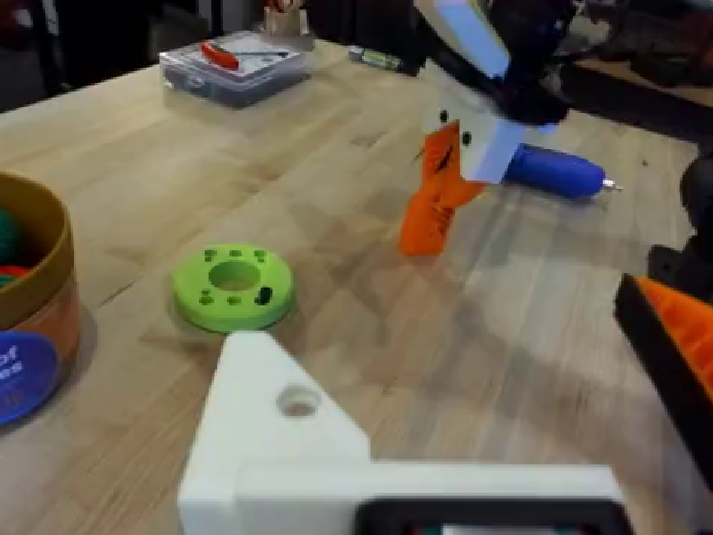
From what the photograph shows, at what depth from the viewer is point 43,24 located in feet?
7.823

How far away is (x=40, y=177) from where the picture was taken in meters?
0.515

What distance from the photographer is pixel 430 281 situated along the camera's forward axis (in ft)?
1.523

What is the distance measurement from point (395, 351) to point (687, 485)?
0.662ft

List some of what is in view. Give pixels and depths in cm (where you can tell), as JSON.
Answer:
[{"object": "clear box", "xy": [241, 89]}, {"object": "blue screwdriver", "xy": [557, 171], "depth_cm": 61.3}]

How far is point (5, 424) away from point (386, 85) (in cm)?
71.1

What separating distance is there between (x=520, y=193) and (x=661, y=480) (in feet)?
1.192

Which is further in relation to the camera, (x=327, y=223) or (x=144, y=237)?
(x=327, y=223)

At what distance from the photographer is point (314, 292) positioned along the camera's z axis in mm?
433

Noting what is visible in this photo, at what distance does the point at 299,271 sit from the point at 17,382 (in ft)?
0.720

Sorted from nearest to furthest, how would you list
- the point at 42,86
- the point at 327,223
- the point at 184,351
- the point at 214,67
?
the point at 184,351
the point at 327,223
the point at 214,67
the point at 42,86

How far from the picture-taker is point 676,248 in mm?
568

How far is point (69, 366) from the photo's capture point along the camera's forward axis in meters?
0.330

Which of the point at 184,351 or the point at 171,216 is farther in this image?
the point at 171,216

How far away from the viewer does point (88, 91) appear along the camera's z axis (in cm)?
68.6

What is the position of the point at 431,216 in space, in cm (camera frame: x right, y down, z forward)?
(6.6, -4.5, 47.3)

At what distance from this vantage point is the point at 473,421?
1.150ft

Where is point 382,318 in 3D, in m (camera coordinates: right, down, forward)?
(0.020, 0.040, 0.419)
